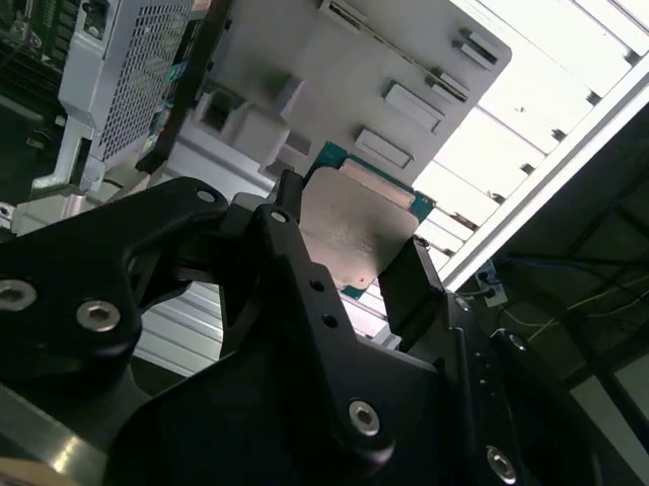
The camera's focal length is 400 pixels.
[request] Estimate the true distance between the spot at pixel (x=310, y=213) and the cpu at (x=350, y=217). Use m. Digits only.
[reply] 0.014
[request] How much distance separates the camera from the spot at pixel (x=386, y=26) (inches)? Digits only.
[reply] 13.1
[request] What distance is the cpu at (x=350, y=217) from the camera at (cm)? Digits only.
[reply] 14.1
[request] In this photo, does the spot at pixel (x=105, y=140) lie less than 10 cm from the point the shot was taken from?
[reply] No.
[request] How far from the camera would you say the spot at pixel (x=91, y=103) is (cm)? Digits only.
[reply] 21.6
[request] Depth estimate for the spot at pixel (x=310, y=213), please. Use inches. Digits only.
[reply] 5.5
